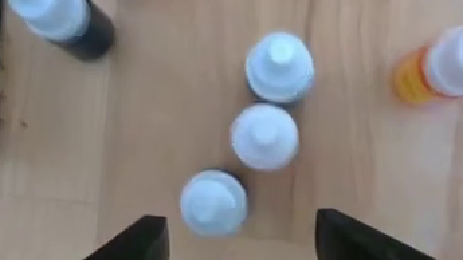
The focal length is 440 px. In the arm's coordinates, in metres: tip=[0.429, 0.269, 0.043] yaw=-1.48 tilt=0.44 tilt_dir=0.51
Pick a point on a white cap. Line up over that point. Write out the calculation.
White cap: at (263, 129)
Spot straight below the gripper: (245, 222)
Gap right in the picture ~ 0.005 m
Gap up in the picture ~ 0.024 m
Picture right, in the arm's axes = (cos(yaw), sin(yaw)) = (cos(-1.48), sin(-1.48)) = (0.091, -0.996)
Picture up, in the arm's axes = (-sin(yaw), cos(yaw)) = (0.996, 0.091)
Move = gap right * picture right + gap up * picture up = 0.005 * (0.091, -0.996) + 0.024 * (0.996, 0.091) = (0.024, -0.003) m
Target = tip + move = (0.429, 0.269) + (0.024, -0.003) = (0.453, 0.266) m
Length of the move = sqrt(0.024**2 + (-0.003)**2) = 0.024 m
Lined up already (within 0.02 m)? 0.024 >= 0.02, so no
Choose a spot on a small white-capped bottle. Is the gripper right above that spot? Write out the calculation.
Small white-capped bottle: at (278, 63)
Spot straight below the gripper: (245, 222)
Gap right in the picture ~ 0.009 m
Gap up in the picture ~ 0.039 m
Picture right, in the arm's axes = (cos(yaw), sin(yaw)) = (cos(-1.48), sin(-1.48)) = (0.091, -0.996)
Picture up, in the arm's axes = (-sin(yaw), cos(yaw)) = (0.996, 0.091)
Move = gap right * picture right + gap up * picture up = 0.009 * (0.091, -0.996) + 0.039 * (0.996, 0.091) = (0.040, -0.005) m
Target = tip + move = (0.429, 0.269) + (0.040, -0.005) = (0.469, 0.264) m
Length of the move = sqrt(0.040**2 + (-0.005)**2) = 0.040 m
Lined up (within 0.02 m)? 0.040 >= 0.02, so no
